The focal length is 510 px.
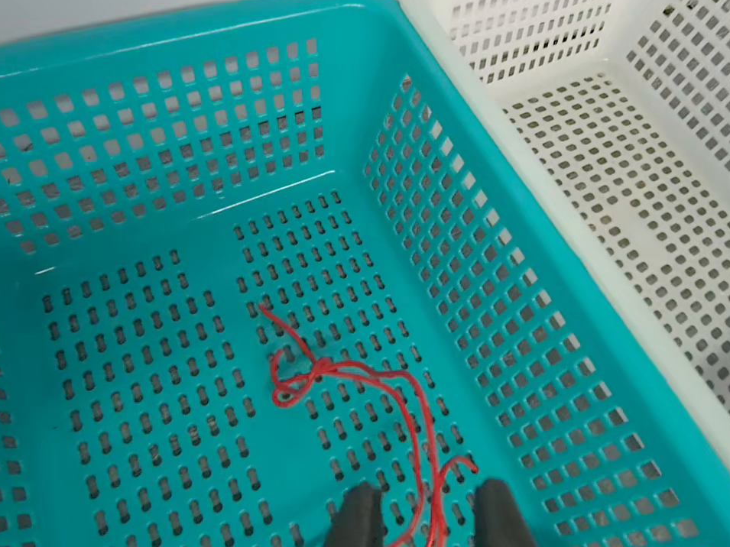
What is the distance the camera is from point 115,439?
265mm

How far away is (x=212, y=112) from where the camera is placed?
27.4 centimetres

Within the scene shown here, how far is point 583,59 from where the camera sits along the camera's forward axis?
15.64 inches

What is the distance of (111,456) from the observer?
26.3cm

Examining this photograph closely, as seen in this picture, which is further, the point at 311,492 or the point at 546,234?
the point at 311,492

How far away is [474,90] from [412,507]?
19.2 centimetres

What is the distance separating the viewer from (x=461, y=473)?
0.270 m

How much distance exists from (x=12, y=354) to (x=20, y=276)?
0.126ft

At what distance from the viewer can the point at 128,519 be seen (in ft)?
0.839

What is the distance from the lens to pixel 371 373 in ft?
0.923

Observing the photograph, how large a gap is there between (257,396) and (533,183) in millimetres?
170

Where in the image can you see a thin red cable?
(417,429)

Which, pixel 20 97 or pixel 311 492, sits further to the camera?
pixel 311 492

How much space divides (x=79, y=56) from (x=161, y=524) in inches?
7.71

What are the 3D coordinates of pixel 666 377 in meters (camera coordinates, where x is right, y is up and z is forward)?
(0.116, -0.037, 0.190)

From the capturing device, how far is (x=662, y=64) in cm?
37.2

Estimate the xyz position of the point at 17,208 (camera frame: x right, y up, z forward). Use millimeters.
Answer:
(-164, 31, 265)

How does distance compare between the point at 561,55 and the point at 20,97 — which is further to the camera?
the point at 561,55
